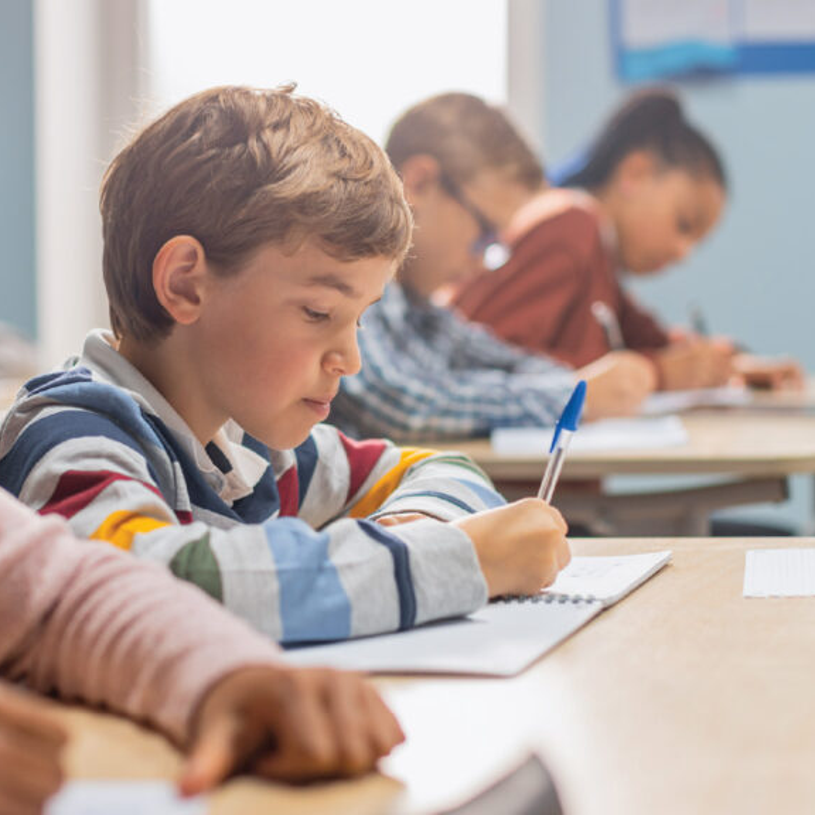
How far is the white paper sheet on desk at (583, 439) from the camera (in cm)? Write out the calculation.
Edges: (489, 442), (688, 432)
Actual size ≈ 28.5 cm
Size in pixels = √((688 - 489)² + (442 - 432)²) = 199 px
Focal length ≈ 1400 px
Distance = focal length · actual size / size in pixels = 1400 · 28.5 / 199 = 200.5 cm
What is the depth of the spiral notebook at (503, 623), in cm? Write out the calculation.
Edges: (319, 665), (669, 550)
Actual size ≈ 21.0 cm
Size in pixels = √((669 - 319)² + (665 - 550)²) = 368 px
Distance = focal length · actual size / size in pixels = 1400 · 21.0 / 368 = 79.9 cm
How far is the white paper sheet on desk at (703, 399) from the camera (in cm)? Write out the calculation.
Edges: (641, 406), (752, 394)
Actual size ≈ 21.6 cm
Size in pixels = √((752 - 641)² + (406 - 394)²) = 112 px
Distance = focal length · actual size / size in pixels = 1400 · 21.6 / 112 = 270.0 cm
